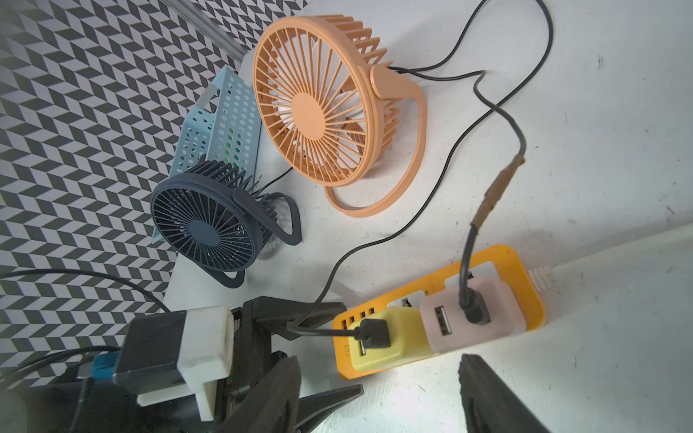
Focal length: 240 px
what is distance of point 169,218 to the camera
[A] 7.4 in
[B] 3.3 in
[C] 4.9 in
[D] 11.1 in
D
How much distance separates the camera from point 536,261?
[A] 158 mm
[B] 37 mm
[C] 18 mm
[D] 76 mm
A
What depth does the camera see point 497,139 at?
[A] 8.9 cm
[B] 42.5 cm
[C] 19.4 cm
C
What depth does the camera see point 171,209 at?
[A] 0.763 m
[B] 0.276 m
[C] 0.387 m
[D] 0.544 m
B
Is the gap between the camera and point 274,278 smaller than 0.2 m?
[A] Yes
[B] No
B
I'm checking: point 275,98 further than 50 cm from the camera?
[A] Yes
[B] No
B
